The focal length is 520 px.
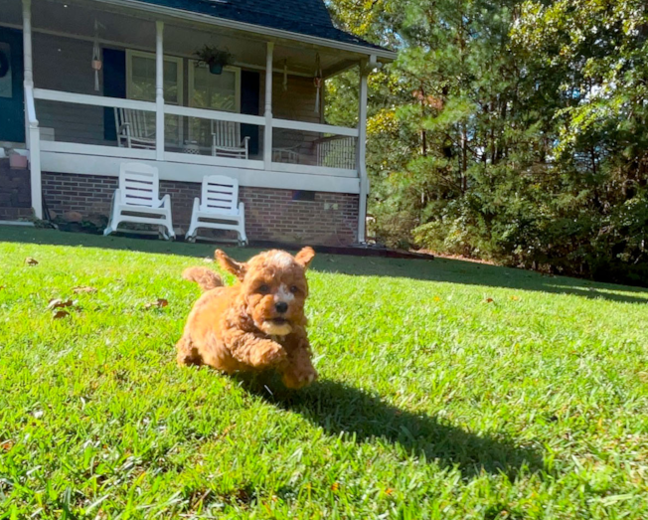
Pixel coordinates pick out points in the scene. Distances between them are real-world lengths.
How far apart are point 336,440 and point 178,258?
15.9ft

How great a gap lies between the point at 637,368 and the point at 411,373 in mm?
1363

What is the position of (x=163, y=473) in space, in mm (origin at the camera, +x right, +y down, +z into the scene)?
(-478, 634, 1489)

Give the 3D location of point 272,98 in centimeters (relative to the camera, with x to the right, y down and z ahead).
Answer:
(-142, -434, 1391)

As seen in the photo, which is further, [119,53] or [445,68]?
[445,68]

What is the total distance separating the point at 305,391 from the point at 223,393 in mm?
352

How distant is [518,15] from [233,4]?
287 inches

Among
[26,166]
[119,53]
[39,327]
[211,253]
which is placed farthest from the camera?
[119,53]

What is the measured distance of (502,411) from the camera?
2176 mm

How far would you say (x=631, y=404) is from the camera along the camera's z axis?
7.90 ft

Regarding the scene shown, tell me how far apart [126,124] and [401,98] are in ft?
35.1

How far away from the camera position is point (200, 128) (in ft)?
41.7

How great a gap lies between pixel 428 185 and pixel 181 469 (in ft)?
48.0

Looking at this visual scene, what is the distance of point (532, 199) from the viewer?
533 inches

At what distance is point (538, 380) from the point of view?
263 cm

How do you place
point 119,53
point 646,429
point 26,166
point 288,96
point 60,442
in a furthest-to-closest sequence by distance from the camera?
1. point 288,96
2. point 119,53
3. point 26,166
4. point 646,429
5. point 60,442

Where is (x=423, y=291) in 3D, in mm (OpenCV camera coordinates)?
(1010, 331, 5545)

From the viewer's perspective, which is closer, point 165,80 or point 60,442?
point 60,442

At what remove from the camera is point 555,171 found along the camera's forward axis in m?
13.6

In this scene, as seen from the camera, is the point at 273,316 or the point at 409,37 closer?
the point at 273,316

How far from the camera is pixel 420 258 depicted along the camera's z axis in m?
11.7

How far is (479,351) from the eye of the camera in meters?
3.04

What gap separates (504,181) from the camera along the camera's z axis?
13937 mm
